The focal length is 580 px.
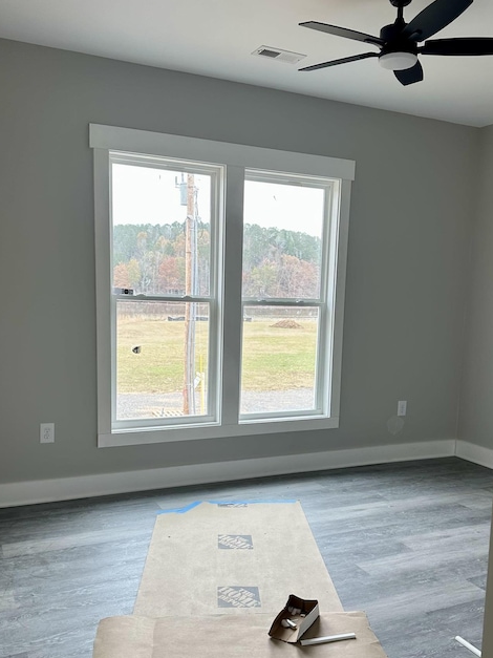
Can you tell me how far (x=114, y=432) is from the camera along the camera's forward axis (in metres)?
3.82

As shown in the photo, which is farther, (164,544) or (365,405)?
(365,405)

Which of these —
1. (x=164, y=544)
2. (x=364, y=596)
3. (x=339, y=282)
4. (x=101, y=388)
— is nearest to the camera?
(x=364, y=596)

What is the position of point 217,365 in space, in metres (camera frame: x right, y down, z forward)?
(-0.20, 0.27, 4.14)

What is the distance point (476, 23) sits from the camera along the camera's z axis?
3115 mm

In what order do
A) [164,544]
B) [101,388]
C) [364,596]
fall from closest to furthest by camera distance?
1. [364,596]
2. [164,544]
3. [101,388]

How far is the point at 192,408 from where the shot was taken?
4.12 m

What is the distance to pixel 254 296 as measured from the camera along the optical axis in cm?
426

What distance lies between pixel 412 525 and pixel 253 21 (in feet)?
9.58

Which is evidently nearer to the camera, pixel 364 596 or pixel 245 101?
pixel 364 596

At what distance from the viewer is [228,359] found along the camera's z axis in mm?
4122

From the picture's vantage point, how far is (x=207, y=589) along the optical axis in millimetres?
2602

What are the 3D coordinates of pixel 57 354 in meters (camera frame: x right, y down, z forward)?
(-1.18, 0.16, 3.66)

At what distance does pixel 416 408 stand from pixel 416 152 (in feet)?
6.87

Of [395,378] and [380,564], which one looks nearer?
[380,564]

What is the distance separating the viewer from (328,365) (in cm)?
451

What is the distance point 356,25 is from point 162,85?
4.28 ft

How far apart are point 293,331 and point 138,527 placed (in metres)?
1.88

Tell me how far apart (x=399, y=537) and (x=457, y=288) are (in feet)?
8.40

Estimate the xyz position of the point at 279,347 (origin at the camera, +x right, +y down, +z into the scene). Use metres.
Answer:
(0.25, 0.15, 4.39)

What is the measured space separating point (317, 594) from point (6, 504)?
2.05 m

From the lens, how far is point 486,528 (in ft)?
11.2

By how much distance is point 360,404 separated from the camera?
4663 mm
